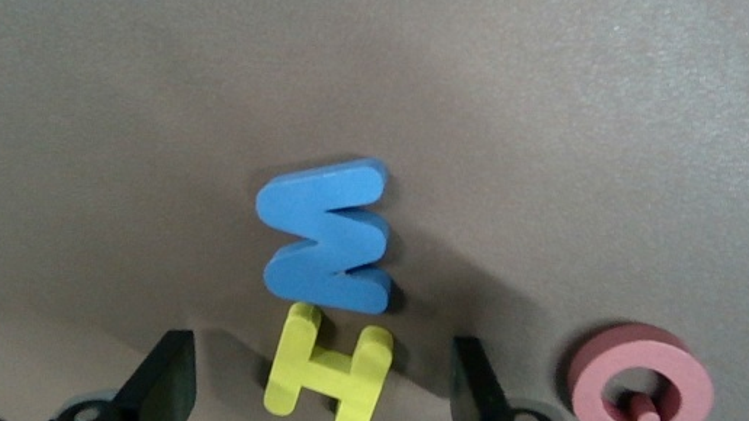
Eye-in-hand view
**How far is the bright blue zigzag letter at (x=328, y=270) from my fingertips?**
The bright blue zigzag letter at (x=328, y=270) is 0.043 m away.

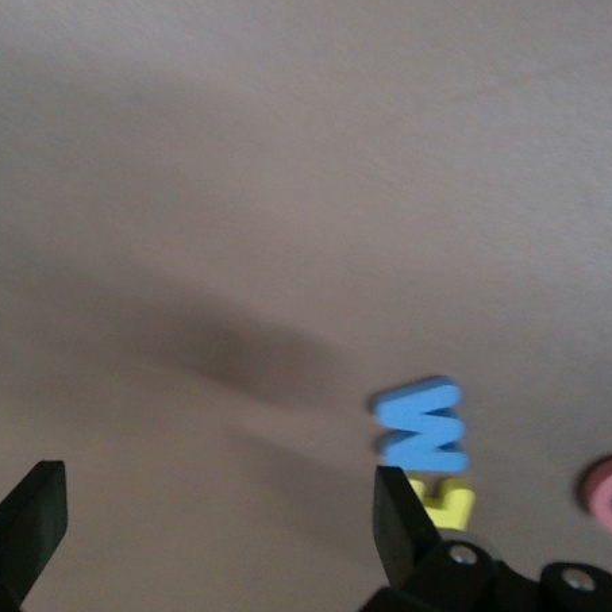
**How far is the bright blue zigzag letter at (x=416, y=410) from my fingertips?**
The bright blue zigzag letter at (x=416, y=410) is 0.087 m away.

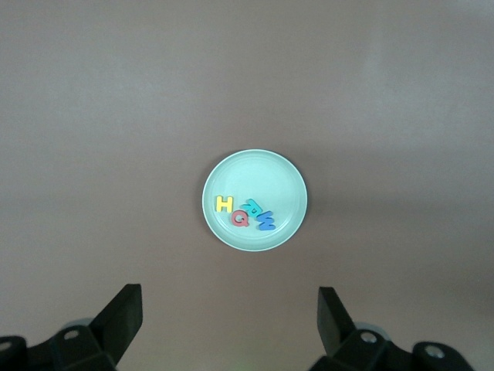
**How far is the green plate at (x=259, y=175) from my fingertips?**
The green plate at (x=259, y=175) is 0.425 m away.

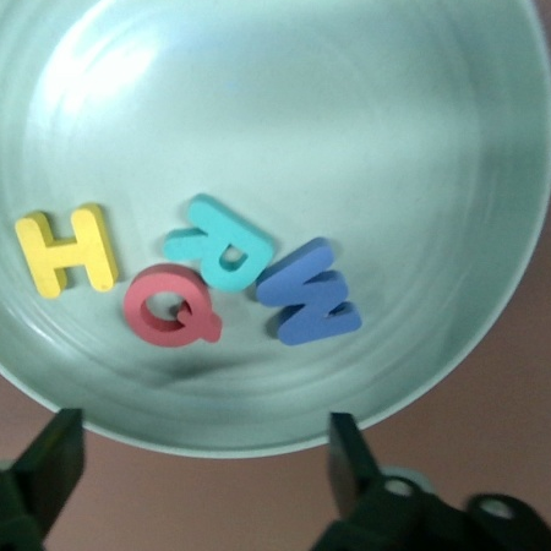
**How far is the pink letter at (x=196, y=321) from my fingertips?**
The pink letter at (x=196, y=321) is 0.043 m away.

